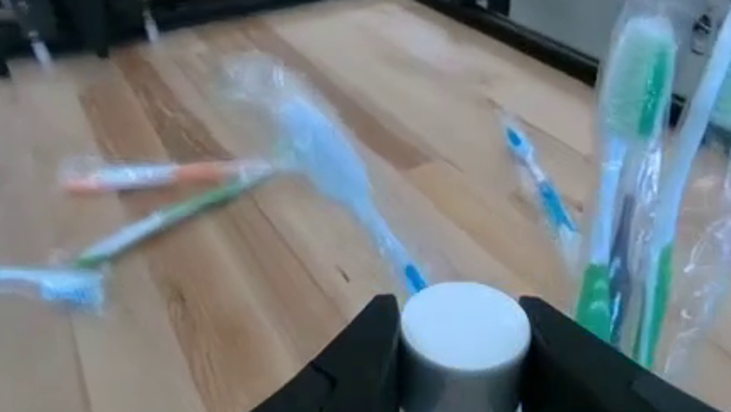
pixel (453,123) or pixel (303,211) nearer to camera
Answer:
Pixel (303,211)
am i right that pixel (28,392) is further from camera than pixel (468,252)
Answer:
No
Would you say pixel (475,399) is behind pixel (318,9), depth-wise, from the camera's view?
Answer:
No
